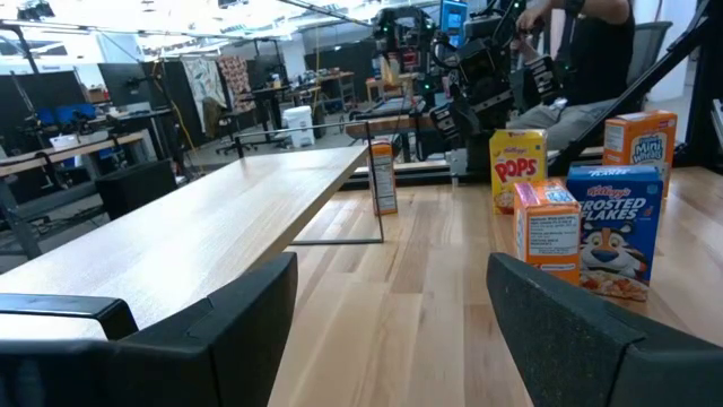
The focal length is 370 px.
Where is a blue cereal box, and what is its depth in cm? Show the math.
Location: (616, 192)
Edges: (615, 166), (615, 295)
Size in pixels = 295 - 166 = 129 px
Real size ~ 12.4 cm
Depth = focal length * real size / size in pixels = 370 * 12.4 / 129 = 35.6 cm
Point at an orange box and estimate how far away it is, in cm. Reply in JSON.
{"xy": [546, 205], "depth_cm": 29.2}
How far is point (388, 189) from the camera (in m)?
0.632
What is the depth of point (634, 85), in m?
0.618
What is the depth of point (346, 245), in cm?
55.8
